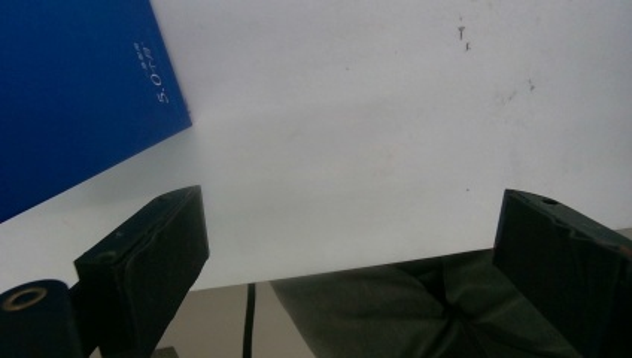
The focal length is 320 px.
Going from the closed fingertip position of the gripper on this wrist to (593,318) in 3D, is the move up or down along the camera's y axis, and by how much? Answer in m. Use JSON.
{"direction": "down", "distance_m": 0.021}

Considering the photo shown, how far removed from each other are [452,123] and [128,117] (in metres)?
0.195

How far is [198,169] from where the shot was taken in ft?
0.772

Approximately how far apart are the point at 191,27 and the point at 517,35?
0.672ft

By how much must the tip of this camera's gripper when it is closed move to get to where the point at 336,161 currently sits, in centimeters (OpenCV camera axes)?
(0.5, -2.0, 11.9)

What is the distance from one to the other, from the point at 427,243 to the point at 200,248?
20.2 cm

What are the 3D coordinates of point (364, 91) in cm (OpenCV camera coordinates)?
(3.2, -5.8, 21.5)

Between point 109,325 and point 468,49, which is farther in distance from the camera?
point 468,49

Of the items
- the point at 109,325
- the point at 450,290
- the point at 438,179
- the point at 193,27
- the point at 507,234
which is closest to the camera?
the point at 109,325

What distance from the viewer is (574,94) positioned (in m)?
0.214

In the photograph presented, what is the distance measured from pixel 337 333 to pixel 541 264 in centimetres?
32.4

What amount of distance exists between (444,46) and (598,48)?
9.7cm

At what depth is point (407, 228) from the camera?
251mm

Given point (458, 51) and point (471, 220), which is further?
point (471, 220)

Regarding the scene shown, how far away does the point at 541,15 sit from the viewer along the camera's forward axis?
0.197 m

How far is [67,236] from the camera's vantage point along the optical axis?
0.256 metres

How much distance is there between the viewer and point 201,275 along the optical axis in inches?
10.49

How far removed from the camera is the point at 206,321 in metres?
1.062

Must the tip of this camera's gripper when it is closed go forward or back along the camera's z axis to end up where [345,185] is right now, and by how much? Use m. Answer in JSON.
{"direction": "forward", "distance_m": 0.125}

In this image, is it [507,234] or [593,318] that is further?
[507,234]

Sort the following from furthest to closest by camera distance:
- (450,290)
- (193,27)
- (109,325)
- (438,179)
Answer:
(450,290), (438,179), (193,27), (109,325)

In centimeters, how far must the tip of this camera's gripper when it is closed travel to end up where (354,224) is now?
14.0

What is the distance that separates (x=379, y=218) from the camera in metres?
0.248

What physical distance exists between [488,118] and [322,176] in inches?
4.76

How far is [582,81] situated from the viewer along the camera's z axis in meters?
0.211

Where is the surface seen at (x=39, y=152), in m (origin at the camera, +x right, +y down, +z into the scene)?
(-0.090, -0.009, 0.104)

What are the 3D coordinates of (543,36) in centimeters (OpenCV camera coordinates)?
(14.3, -9.0, 20.1)
